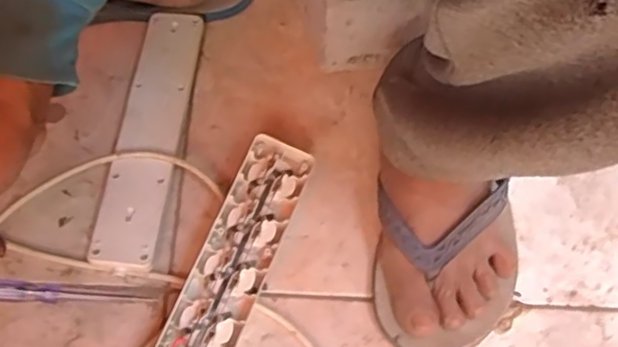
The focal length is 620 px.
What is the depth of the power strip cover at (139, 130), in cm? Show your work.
Opposite edges: (179, 13), (117, 267)
True span ≈ 24.0 cm
Span in pixels = √((179 - 117)² + (267 - 13)²) = 261 px
Depth = focal length × true span / span in pixels = 620 × 24.0 / 261 = 57.0 cm
